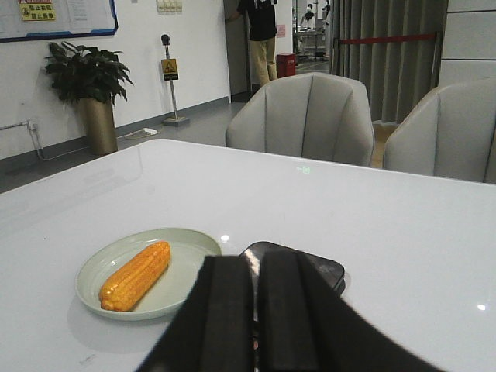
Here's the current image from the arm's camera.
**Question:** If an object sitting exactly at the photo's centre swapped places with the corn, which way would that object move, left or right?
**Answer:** left

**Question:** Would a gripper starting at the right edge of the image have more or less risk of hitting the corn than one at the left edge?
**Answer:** less

